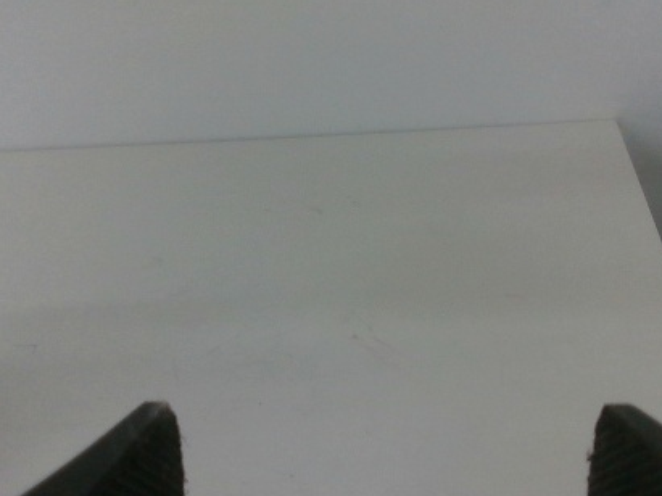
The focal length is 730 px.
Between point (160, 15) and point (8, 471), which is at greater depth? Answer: Point (160, 15).
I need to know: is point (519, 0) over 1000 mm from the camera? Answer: No.
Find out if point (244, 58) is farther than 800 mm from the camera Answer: No.
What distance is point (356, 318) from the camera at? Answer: 523 mm.
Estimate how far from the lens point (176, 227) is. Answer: 596 mm.
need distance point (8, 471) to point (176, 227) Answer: 221 mm.
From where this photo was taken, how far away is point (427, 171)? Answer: 623 mm.
